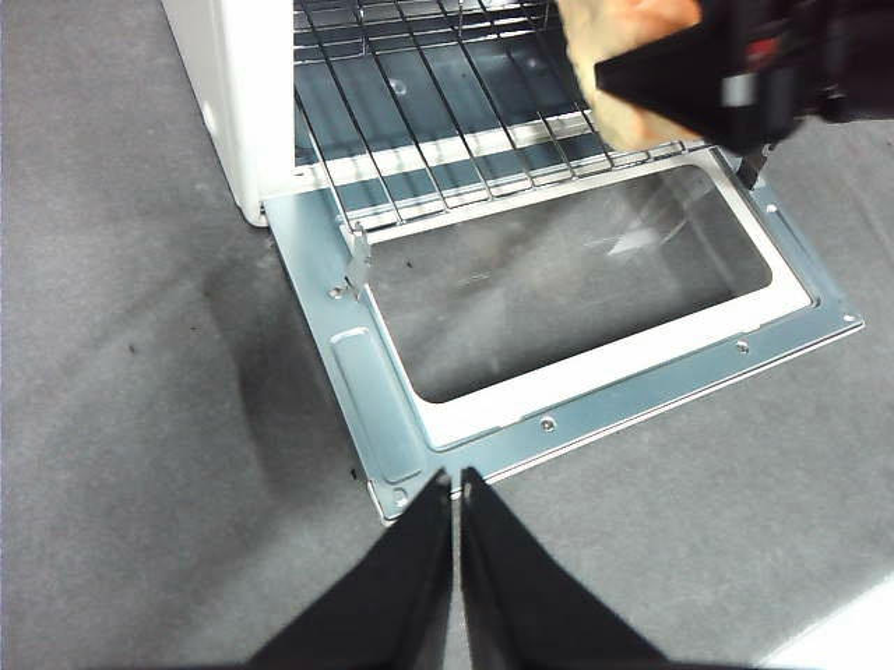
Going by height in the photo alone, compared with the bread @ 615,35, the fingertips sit lower.
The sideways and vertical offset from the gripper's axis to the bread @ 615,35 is 2.6 in to the right and 3.8 in up.
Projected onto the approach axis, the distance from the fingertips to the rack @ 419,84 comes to 11.8 in.
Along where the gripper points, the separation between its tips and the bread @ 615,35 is 7.1 in.
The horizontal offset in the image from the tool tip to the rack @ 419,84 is 0.9 in to the left.
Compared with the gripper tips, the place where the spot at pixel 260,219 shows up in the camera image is higher.
